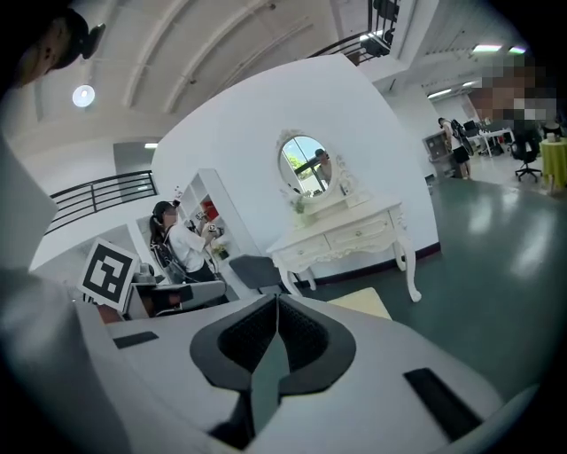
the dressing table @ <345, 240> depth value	773 mm
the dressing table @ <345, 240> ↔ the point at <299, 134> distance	936 mm
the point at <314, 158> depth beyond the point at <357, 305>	464 mm
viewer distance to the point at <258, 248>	1494 mm
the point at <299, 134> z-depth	1002 mm
